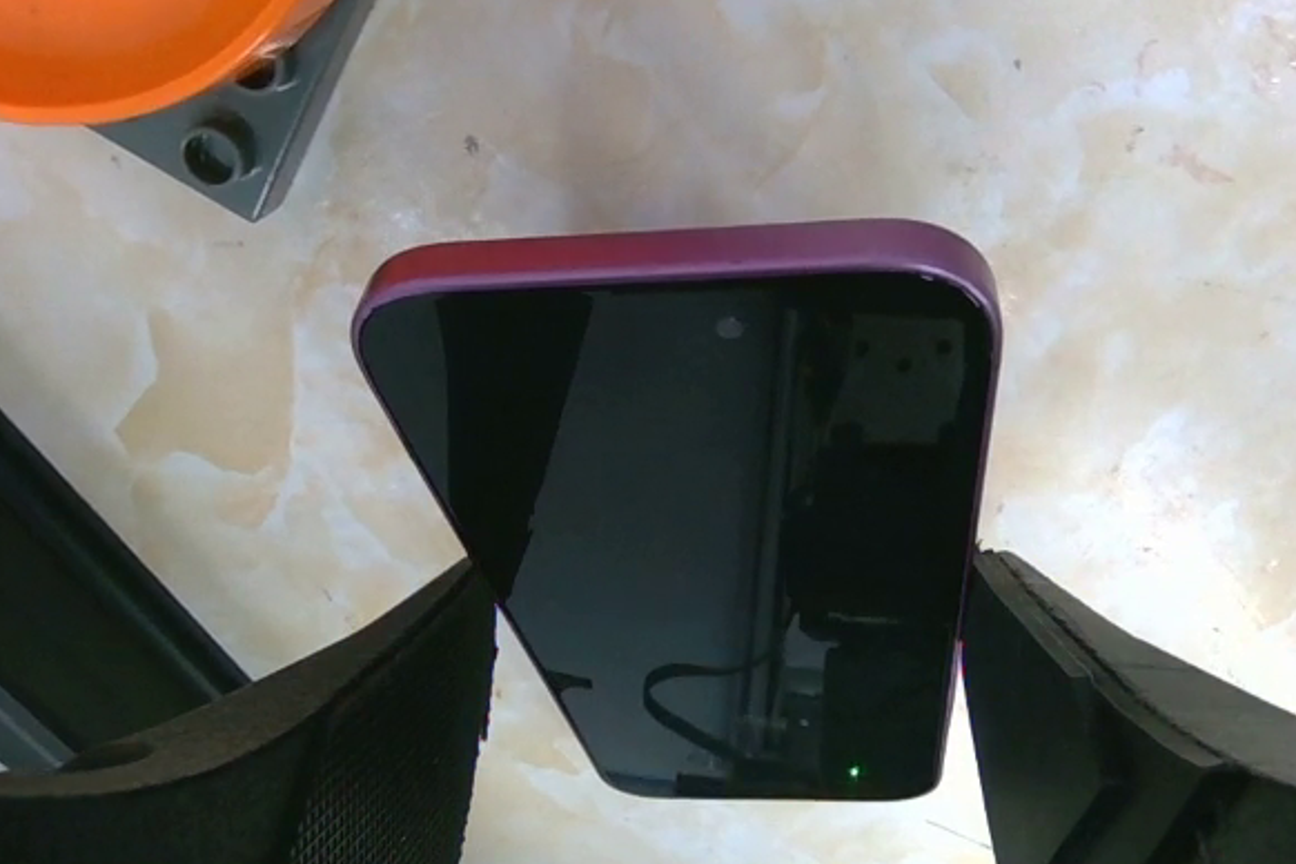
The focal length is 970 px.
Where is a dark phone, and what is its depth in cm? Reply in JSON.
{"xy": [695, 439], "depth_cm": 11.1}
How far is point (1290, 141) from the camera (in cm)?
15.0
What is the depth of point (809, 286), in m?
0.093
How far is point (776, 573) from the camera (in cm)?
13.0
